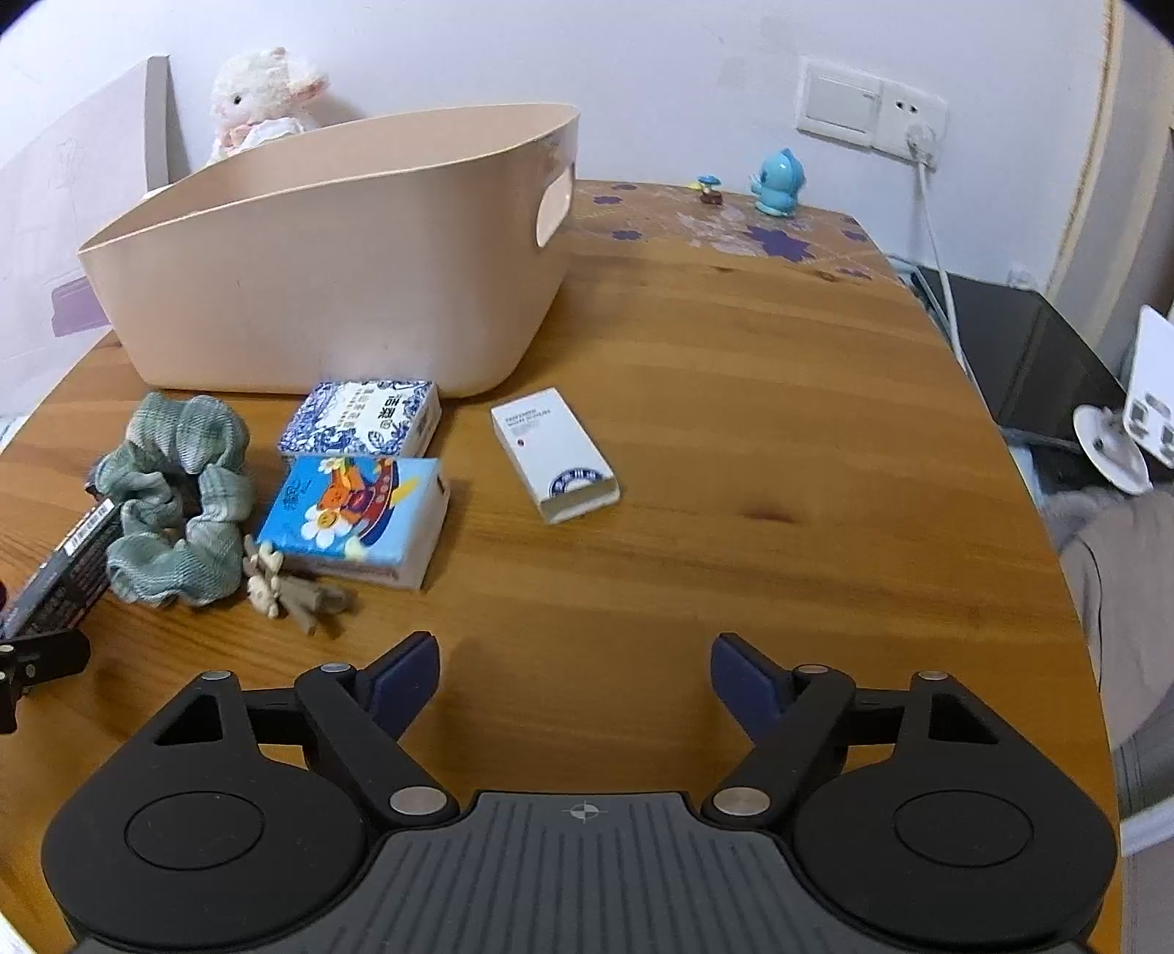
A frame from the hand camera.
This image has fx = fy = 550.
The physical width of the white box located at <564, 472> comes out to 0.03 m.
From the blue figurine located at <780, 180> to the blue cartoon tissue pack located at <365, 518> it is 0.49 m.
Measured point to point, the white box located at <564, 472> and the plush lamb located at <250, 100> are 0.56 m apart.
